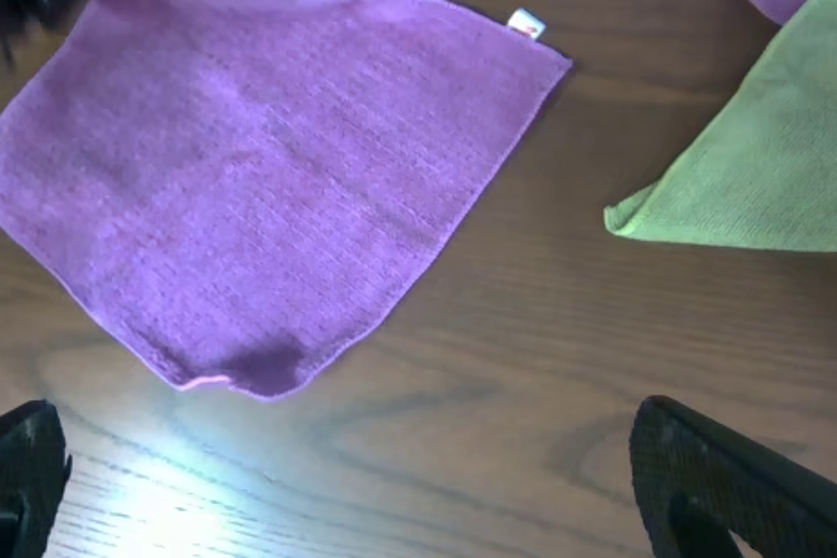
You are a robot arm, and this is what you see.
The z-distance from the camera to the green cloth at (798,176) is 32 centimeters.
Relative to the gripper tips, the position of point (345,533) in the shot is lower.
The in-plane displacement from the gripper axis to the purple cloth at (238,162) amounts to 7 centimeters to the left and 5 centimeters down.
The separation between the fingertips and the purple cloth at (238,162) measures 30 centimeters.
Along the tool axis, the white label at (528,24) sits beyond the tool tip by 33 centimeters.
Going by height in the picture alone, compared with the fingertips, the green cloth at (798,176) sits higher.
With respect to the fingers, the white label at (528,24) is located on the right.
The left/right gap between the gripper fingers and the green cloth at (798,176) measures 25 centimeters to the right.
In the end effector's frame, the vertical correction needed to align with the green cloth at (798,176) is 4 centimeters down.
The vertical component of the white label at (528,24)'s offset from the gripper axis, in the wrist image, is 3 centimeters up.
